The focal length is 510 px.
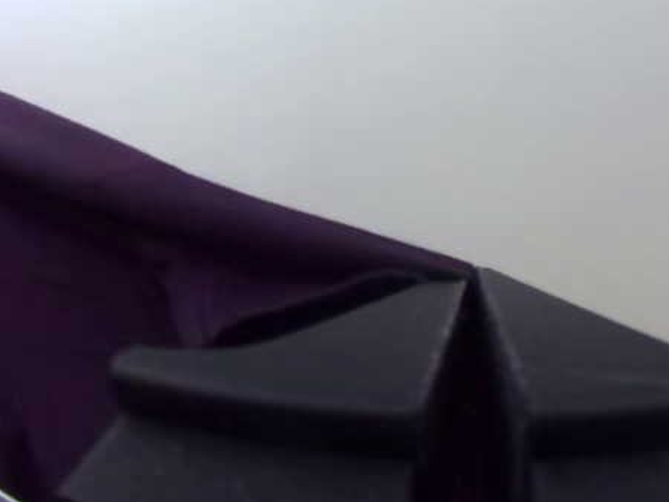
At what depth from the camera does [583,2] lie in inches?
15.52

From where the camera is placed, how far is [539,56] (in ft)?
1.36

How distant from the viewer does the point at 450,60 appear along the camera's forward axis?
445mm

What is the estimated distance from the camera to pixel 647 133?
394 millimetres

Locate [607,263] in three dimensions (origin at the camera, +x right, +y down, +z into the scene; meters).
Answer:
(0.245, 0.019, 0.423)

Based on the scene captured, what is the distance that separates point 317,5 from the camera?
1.568ft

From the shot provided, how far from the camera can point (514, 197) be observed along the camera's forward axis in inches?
17.39

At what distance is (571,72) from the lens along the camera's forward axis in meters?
0.41

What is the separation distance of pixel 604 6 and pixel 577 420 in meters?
0.48

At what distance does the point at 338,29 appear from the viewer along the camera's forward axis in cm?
47.5

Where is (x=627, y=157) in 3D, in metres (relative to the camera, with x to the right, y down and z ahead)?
(0.263, -0.079, 0.403)

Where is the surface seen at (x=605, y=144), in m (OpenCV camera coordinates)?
(0.242, -0.092, 0.408)

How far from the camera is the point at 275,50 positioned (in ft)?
1.64

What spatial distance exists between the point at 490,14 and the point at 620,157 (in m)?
0.18
